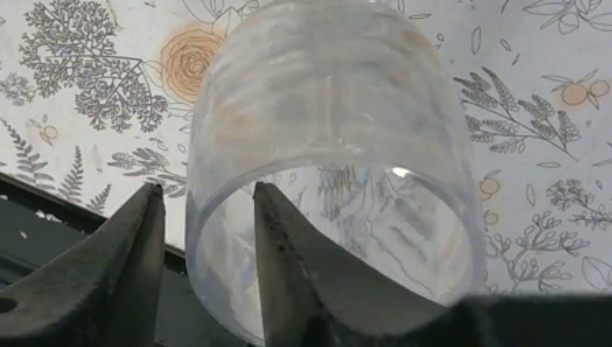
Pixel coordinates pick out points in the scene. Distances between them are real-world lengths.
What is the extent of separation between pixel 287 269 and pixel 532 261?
0.289 meters

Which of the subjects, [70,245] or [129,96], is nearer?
[129,96]

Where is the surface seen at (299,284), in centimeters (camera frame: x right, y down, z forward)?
(-0.1, 1.6, 8.7)

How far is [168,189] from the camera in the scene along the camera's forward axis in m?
0.321

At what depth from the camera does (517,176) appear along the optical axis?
323mm

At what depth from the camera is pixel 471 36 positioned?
284mm

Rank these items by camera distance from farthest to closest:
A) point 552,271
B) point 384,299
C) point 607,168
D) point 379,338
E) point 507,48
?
point 552,271 > point 607,168 > point 507,48 > point 384,299 > point 379,338

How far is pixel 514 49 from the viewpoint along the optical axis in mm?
288

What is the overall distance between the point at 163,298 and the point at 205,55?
0.156 m

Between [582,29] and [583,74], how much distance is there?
2.2cm

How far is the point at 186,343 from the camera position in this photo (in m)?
0.372

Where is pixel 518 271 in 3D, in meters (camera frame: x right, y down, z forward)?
(0.114, 0.053, 0.353)

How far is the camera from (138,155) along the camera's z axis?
1.015ft

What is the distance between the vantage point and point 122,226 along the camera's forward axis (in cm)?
10.7

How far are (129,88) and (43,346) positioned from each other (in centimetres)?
26.2

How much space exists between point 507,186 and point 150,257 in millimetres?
249

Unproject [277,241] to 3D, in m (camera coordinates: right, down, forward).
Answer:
(-0.005, 0.012, 0.107)

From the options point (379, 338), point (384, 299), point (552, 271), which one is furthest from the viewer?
point (552, 271)

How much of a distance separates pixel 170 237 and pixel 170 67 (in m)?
0.103

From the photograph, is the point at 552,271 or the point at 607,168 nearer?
the point at 607,168

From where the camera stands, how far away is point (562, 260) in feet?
1.148

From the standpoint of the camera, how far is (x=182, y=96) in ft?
0.964

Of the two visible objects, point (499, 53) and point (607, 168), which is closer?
point (499, 53)
